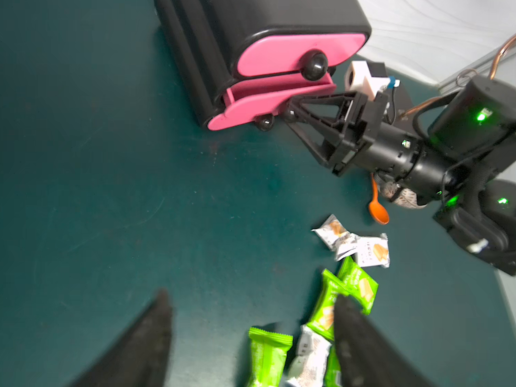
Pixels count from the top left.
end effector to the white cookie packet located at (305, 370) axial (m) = 0.095
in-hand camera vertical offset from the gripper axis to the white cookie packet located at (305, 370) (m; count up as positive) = -0.249
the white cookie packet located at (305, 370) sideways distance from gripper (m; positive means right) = 0.066
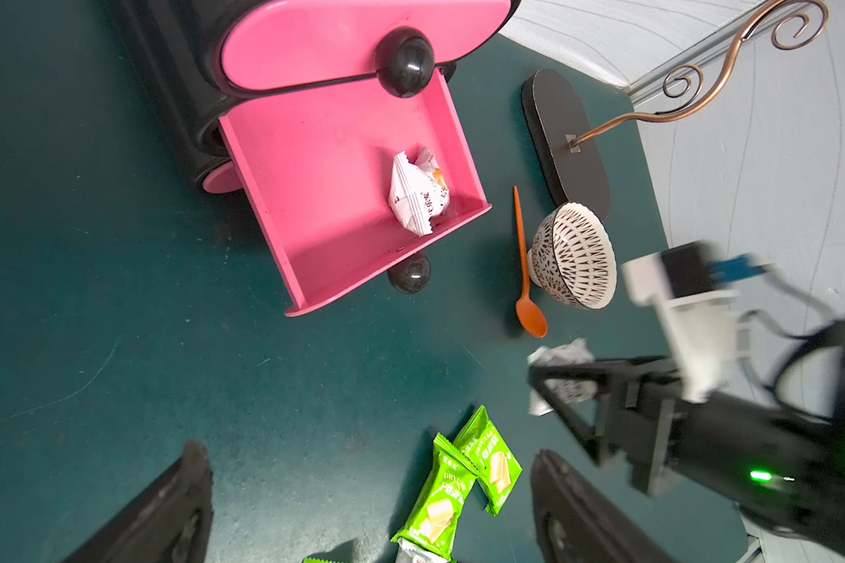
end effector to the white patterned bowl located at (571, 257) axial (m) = 0.329
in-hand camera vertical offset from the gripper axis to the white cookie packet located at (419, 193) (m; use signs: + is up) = 0.027
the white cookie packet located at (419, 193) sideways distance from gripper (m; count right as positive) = 0.028
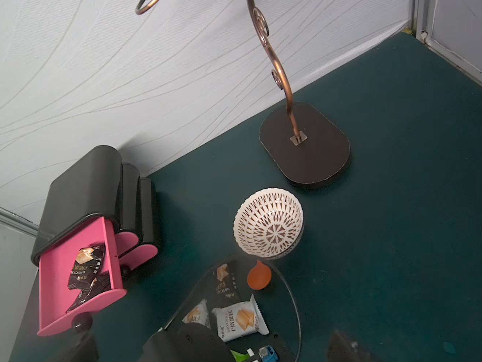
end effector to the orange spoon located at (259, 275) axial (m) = 0.258
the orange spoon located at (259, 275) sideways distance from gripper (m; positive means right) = 0.088
